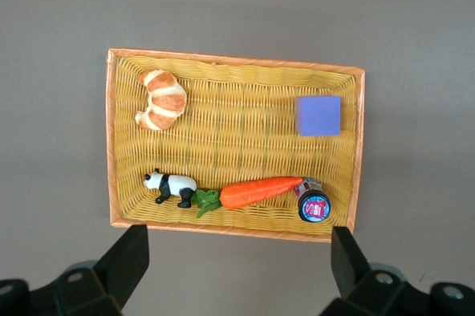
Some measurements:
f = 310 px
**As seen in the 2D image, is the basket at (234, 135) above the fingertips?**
Yes.

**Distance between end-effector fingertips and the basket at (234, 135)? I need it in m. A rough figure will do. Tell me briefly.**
Straight-line range from the fingertips to the basket at (234, 135): 0.38m.

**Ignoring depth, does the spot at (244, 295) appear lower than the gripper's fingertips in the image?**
Yes.

